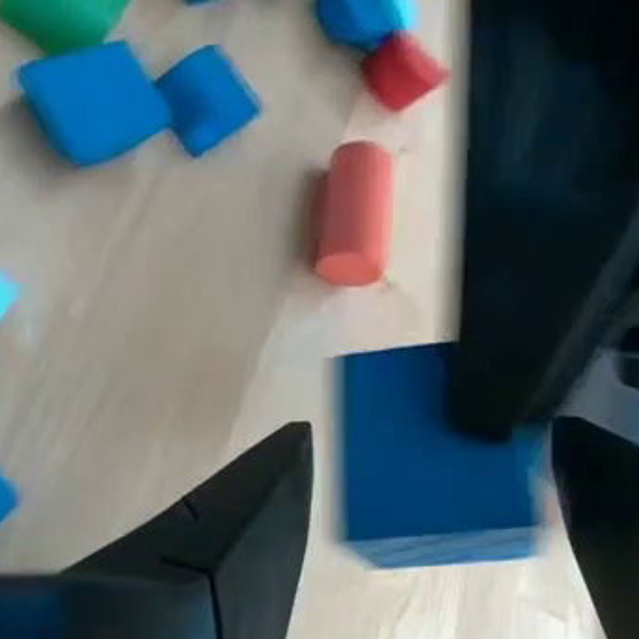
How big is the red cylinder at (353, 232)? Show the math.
True size ≈ 6.6 cm
Endpoints: (351, 286), (358, 143)
Apparent size = √((358 − 351)² + (286 − 143)²) = 143 px
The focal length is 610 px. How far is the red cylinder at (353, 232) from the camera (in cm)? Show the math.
Distance from the camera = focal length × true size / apparent size = 610 × 6.6 / 143 = 28.2 cm
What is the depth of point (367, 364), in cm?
10.2
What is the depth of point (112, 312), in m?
0.199
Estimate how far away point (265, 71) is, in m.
0.277
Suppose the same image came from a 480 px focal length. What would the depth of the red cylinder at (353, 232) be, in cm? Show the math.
Distance from the camera = focal length × true size / apparent size = 480 × 6.6 / 143 = 22.2 cm
